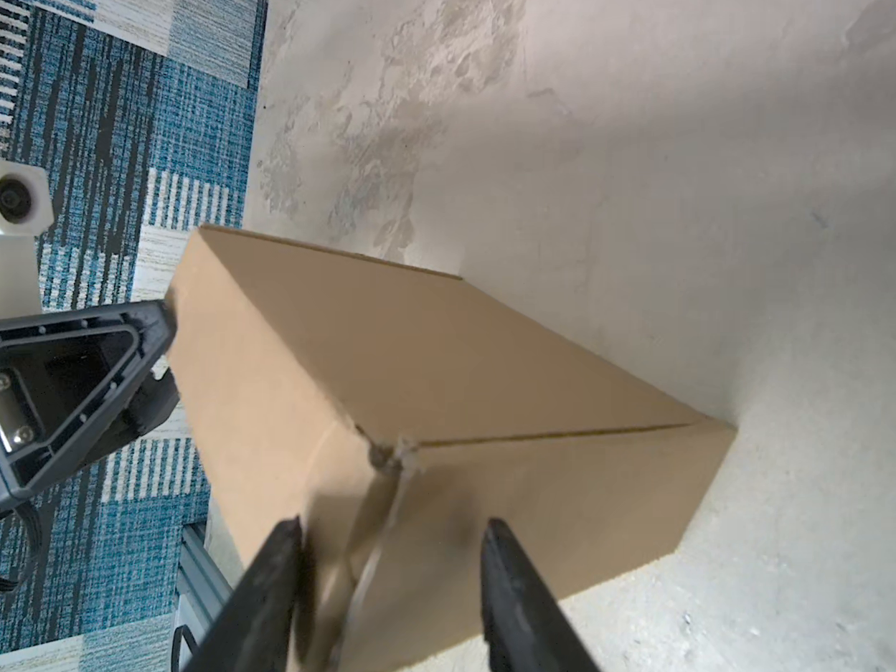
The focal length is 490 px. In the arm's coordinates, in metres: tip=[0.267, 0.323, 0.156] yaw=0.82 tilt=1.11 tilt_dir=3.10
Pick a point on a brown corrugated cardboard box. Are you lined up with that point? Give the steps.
Brown corrugated cardboard box: pixel (392, 412)
Going straight down, the gripper lands at: (385, 552)
Error right in the picture ≈ 0.002 m
Error up in the picture ≈ 0.025 m
Picture right, in the arm's axes = (cos(yaw), sin(yaw)) = (cos(0.82), sin(0.82)) = (0.682, 0.731)
Picture up, in the arm's axes = (-sin(yaw), cos(yaw)) = (-0.731, 0.682)
Move = error right * picture right + error up * picture up = 0.002 * (0.682, 0.731) + 0.025 * (-0.731, 0.682) = (-0.017, 0.019) m
Goal = tip + move = (0.267, 0.323) + (-0.017, 0.019) = (0.250, 0.342) m
Length of the move = sqrt((-0.017)^2 + 0.019^2) = 0.025 m
Lined up (within 0.02 m)? 0.025 >= 0.02, so no
